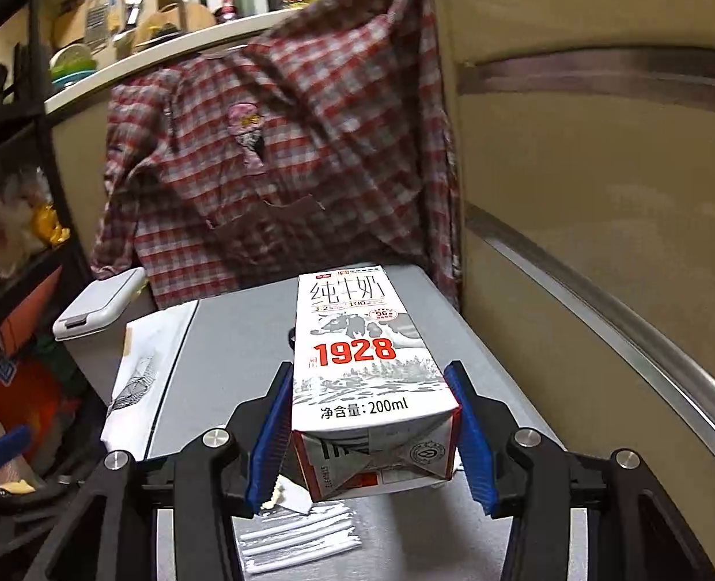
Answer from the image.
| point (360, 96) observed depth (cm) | 43.6 |
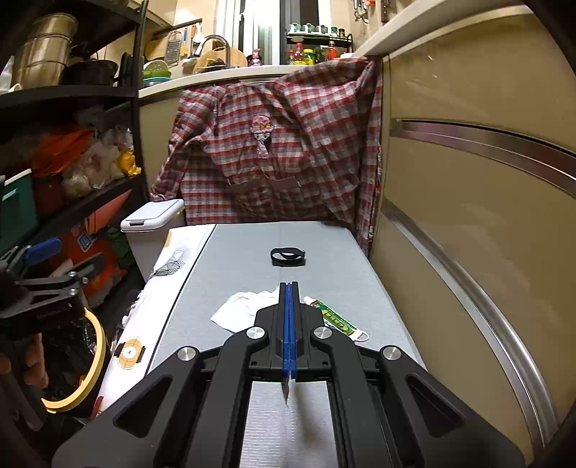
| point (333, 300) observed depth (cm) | 37.8 |
